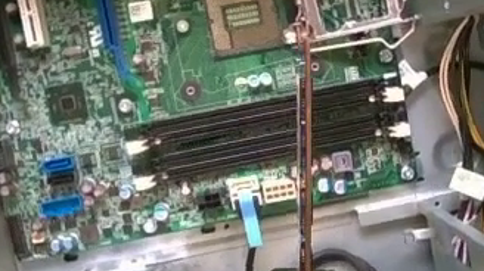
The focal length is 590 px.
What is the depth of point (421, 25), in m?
0.325
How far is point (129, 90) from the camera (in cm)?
34.1
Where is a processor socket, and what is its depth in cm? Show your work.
Location: (241, 12)
Edges: (209, 22), (278, 11)
Size in the image = √((278 − 209)² + (22 − 11)²) = 70 px
True size ≈ 4.0 cm
Distance from the camera = focal length × true size / size in the image = 590 × 4.0 / 70 = 33.7 cm
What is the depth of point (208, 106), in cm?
34.5
